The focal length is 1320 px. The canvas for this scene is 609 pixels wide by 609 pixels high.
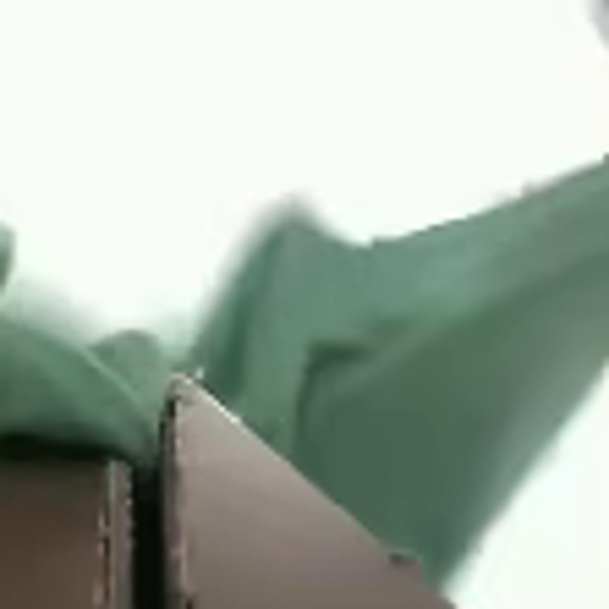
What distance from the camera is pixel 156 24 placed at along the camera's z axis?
753mm

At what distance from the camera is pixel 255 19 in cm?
81.3

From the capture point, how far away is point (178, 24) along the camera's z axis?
76.8cm

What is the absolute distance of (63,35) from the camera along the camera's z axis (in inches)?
27.29
